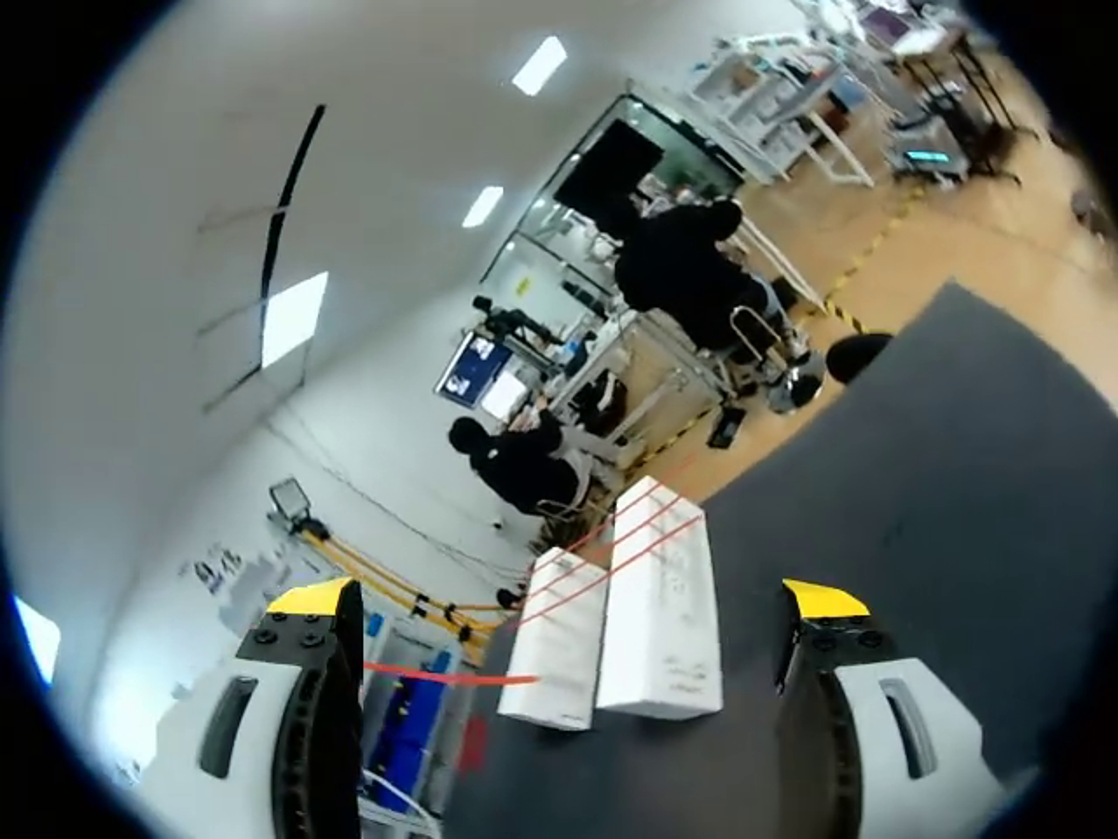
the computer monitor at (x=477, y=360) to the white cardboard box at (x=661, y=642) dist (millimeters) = 2481
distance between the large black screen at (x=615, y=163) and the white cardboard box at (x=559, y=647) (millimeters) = 2080
